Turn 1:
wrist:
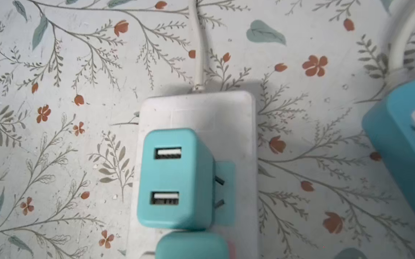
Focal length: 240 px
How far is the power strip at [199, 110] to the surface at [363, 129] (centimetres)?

10.6

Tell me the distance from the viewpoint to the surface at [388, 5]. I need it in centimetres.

18.6

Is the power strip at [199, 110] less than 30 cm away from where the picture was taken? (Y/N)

Y.

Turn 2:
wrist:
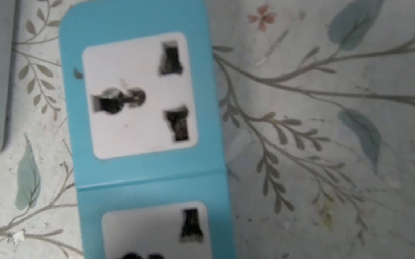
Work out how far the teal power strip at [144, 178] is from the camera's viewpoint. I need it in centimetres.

7.5

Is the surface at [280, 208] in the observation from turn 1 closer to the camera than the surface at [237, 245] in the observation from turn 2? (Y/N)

N.

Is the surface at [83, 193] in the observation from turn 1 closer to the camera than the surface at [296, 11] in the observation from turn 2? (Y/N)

N.

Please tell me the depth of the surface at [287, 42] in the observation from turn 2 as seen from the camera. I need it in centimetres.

10.9

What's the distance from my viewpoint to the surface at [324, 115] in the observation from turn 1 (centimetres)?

17.2

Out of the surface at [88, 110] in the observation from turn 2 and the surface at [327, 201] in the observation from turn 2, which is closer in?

surface at [88, 110] in the observation from turn 2

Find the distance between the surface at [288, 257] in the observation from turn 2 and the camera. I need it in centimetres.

10.2

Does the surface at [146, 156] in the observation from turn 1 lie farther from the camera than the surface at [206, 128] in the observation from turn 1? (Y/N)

N.

